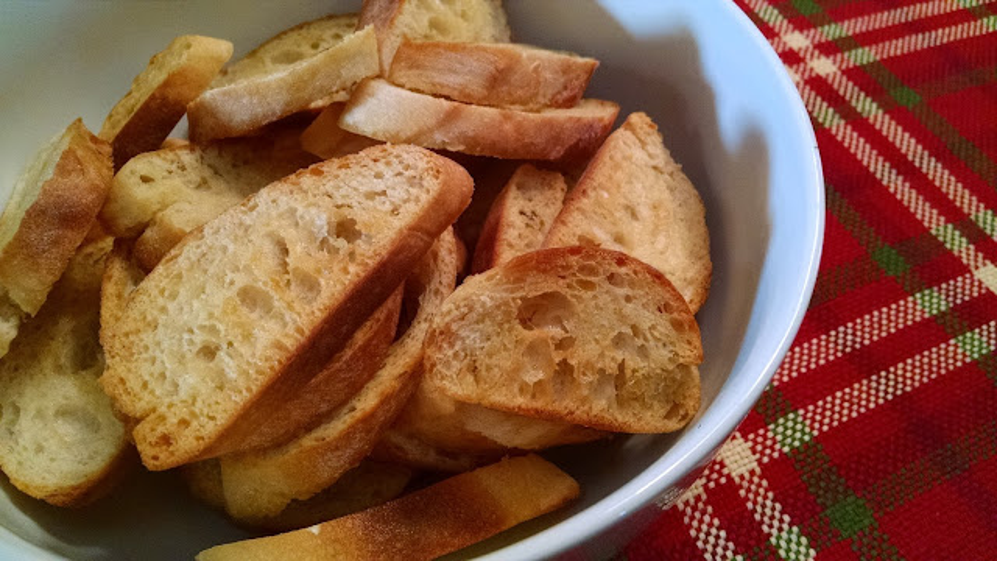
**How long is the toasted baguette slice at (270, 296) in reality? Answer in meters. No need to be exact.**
I'd say 0.08 meters.

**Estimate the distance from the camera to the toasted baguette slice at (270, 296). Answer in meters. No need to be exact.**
Roughly 0.21 meters.

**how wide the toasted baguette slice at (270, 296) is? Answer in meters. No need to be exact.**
0.04 meters, roughly.

